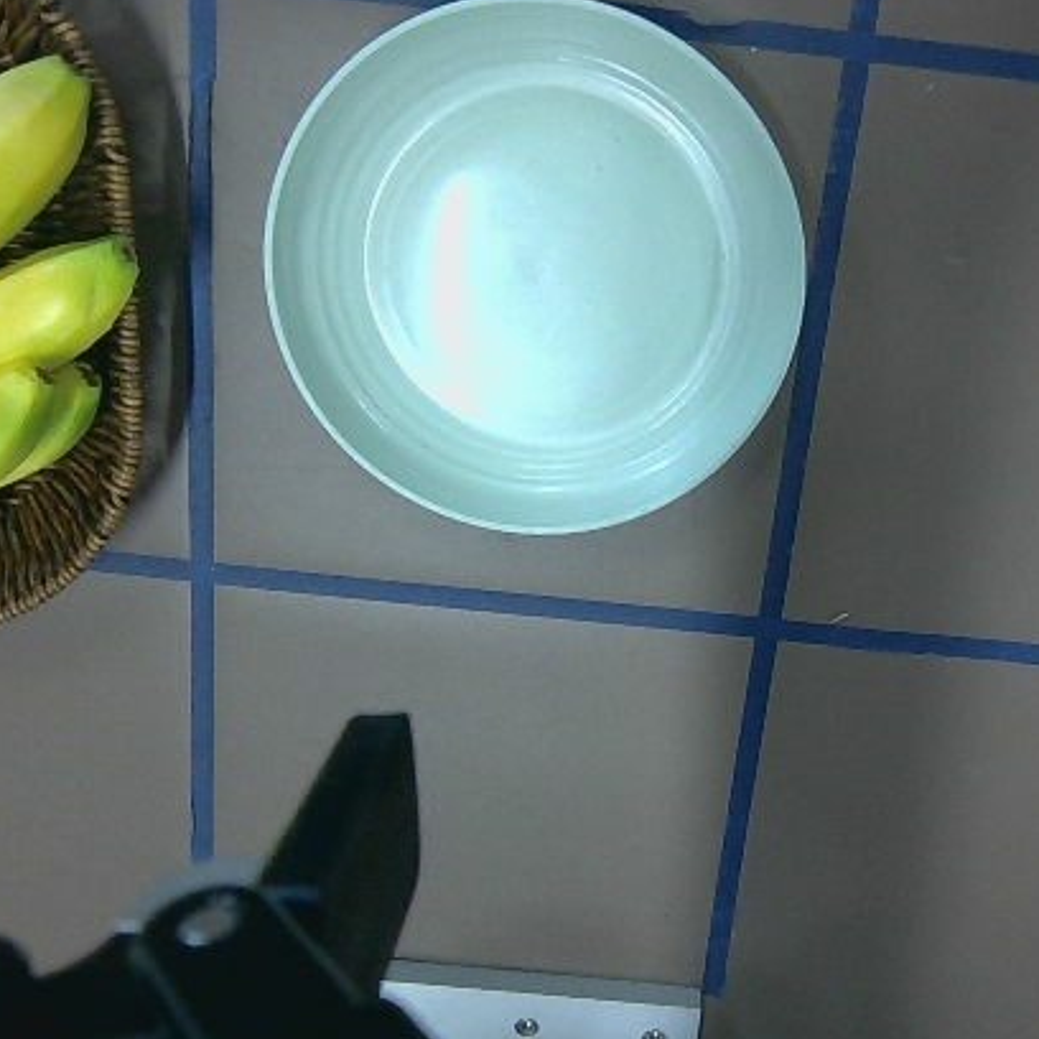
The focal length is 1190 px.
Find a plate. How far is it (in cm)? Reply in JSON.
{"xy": [538, 243], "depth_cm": 44.9}
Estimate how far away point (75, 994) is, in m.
0.098
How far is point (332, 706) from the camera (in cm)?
51.6
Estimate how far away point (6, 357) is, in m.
0.401
